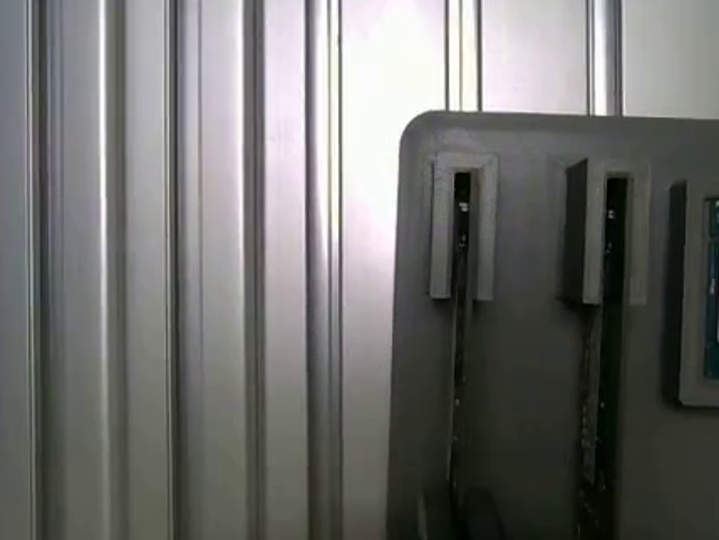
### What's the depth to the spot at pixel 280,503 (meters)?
It's about 0.191 m away.

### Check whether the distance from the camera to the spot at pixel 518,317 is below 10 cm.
no

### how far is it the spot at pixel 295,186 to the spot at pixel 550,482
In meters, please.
Best guess: 0.108 m.

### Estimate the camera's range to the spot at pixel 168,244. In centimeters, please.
19.3 cm.

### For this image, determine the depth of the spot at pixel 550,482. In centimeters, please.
Estimated at 17.6 cm.

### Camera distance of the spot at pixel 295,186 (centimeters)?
I'd say 18.9 cm.

